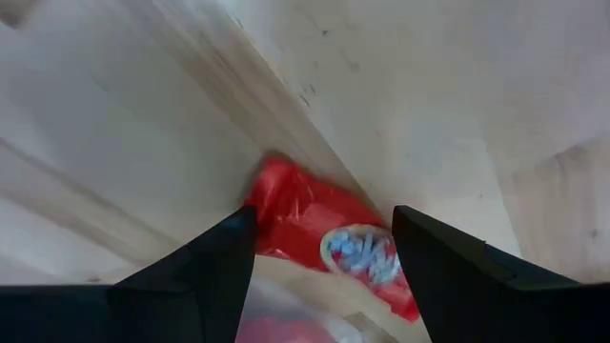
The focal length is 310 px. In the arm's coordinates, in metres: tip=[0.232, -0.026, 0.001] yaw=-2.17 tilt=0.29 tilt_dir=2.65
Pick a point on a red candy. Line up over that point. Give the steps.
Red candy: at (328, 242)
Spot straight below the gripper: (333, 222)
Gap right in the picture ≈ -0.003 m
Gap up in the picture ≈ -0.007 m
Picture right, in the arm's axes = (cos(yaw), sin(yaw)) = (cos(-2.17), sin(-2.17)) = (-0.564, -0.826)
Picture up, in the arm's axes = (-sin(yaw), cos(yaw)) = (0.826, -0.564)
Move = gap right * picture right + gap up * picture up = -0.003 * (-0.564, -0.826) + (-0.007) * (0.826, -0.564) = (-0.004, 0.006) m
New position = tip + move = (0.232, -0.026) + (-0.004, 0.006) = (0.228, -0.020) m
Distance to move = sqrt((-0.004)^2 + 0.006^2) = 0.007 m
Lined up before the move (within 0.02 m)? 0.007 < 0.02, so yes
